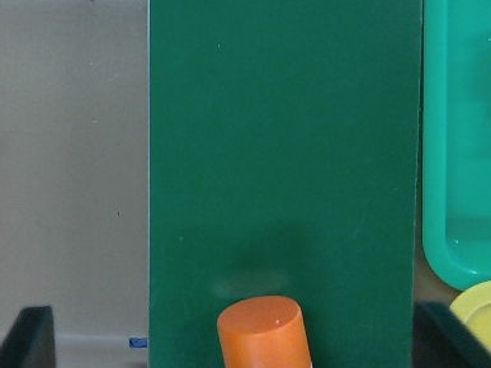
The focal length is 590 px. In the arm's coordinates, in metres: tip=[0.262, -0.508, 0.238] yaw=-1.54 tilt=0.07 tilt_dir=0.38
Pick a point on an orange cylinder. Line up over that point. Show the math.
Orange cylinder: pixel (261, 330)
Spot straight below the gripper: (217, 201)
Offset right in the image ≈ 0.020 m
Offset up in the image ≈ -0.057 m
Image right, in the arm's axes = (cos(yaw), sin(yaw)) = (cos(-1.54), sin(-1.54)) = (0.031, -1.000)
Image up, in the arm's axes = (-sin(yaw), cos(yaw)) = (1.000, 0.031)
Move = offset right × image right + offset up × image up = 0.020 × (0.031, -1.000) + (-0.057) × (1.000, 0.031) = (-0.056, -0.022) m
Goal = tip + move = (0.262, -0.508) + (-0.056, -0.022) = (0.206, -0.530) m
Length of the move = √((-0.056)² + (-0.022)²) = 0.060 m
Lined up to begin with (within 0.02 m)? 0.060 ≥ 0.02, so no
